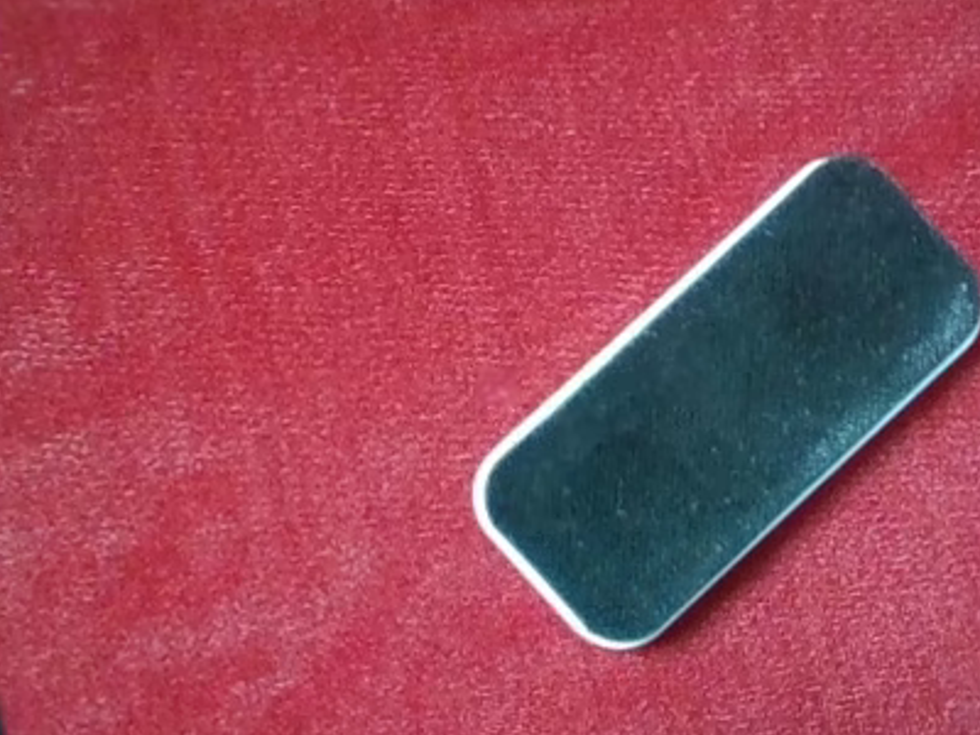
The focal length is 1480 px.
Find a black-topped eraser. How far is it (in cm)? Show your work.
Pixel: (831, 307)
Opposite edges: (533, 581), (926, 223)
Apparent size = √((926 - 533)² + (581 - 223)²) = 532 px
Actual size ≈ 12.4 cm
Distance from the camera = focal length · actual size / apparent size = 1480 · 12.4 / 532 = 34.5 cm
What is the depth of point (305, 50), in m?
0.374
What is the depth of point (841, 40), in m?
0.381
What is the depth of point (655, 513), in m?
0.341
